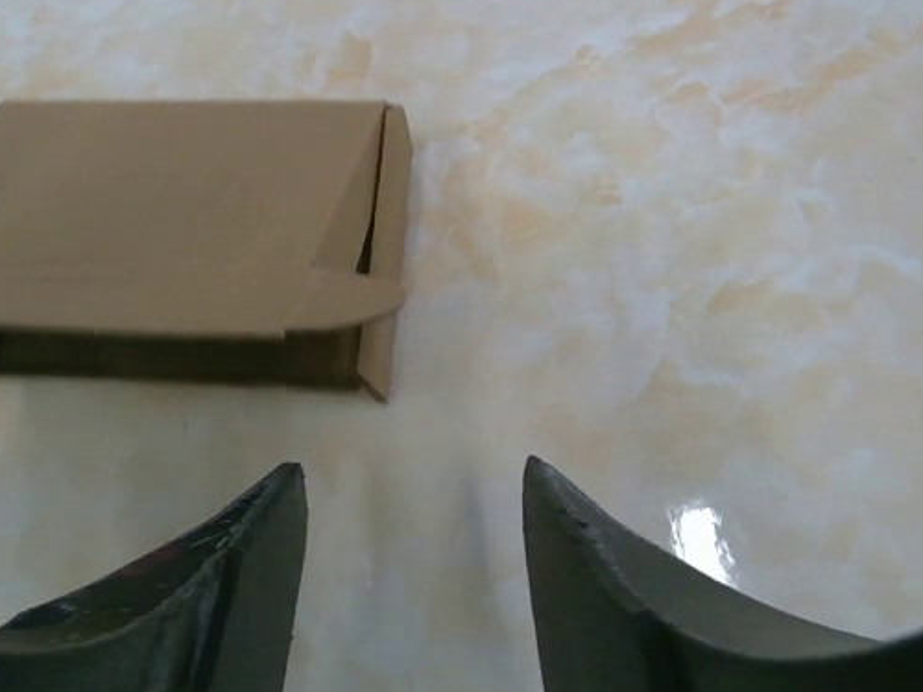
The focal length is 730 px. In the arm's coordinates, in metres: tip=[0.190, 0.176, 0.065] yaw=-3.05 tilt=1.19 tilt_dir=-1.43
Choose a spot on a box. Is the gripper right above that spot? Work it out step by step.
Box: at (198, 240)
Going straight down, the gripper lands at: (444, 514)
Offset right in the image ≈ -0.050 m
Offset up in the image ≈ 0.055 m
Image right, in the arm's axes = (cos(yaw), sin(yaw)) = (cos(-3.05), sin(-3.05)) = (-0.996, -0.091)
Image up, in the arm's axes = (-sin(yaw), cos(yaw)) = (0.091, -0.996)
Move = offset right × image right + offset up × image up = -0.050 × (-0.996, -0.091) + 0.055 × (0.091, -0.996) = (0.055, -0.050) m
New position = tip + move = (0.190, 0.176) + (0.055, -0.050) = (0.245, 0.126) m
Length of the move = √(0.055² + (-0.050)²) = 0.074 m
Lined up (within 0.02 m)? 0.074 ≥ 0.02, so no
